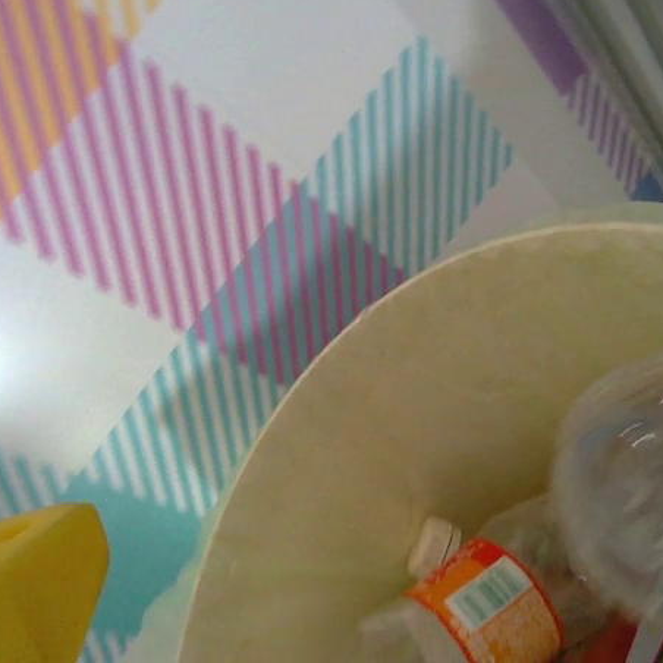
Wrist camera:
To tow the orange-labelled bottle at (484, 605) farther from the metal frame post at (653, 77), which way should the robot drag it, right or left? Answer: left
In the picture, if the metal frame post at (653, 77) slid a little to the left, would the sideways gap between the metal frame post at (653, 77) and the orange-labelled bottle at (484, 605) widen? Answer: no
